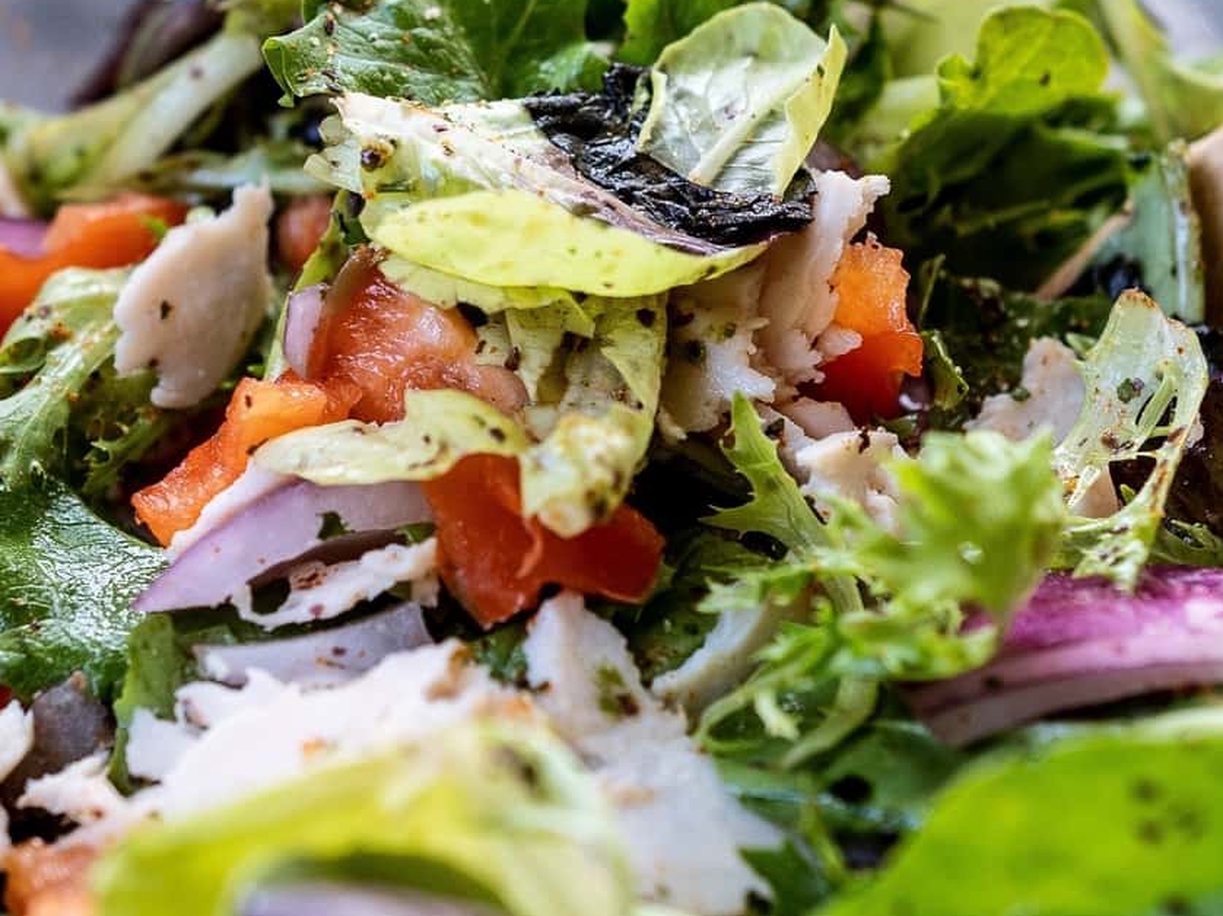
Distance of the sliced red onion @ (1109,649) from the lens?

about 28.4 cm

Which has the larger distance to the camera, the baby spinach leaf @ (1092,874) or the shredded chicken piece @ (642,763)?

the shredded chicken piece

